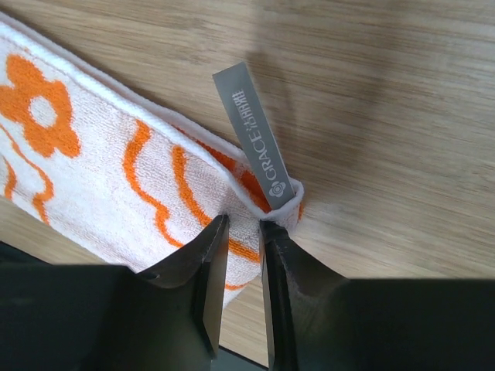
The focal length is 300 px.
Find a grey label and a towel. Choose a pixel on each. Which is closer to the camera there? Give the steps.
Grey label: at (240, 98), depth: about 10.6 cm
Towel: at (124, 175), depth: about 15.8 cm
Depths: 10.6 < 15.8
Closer to the camera: grey label
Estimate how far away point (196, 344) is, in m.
0.071
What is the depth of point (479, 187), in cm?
10.3
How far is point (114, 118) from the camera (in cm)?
13.7
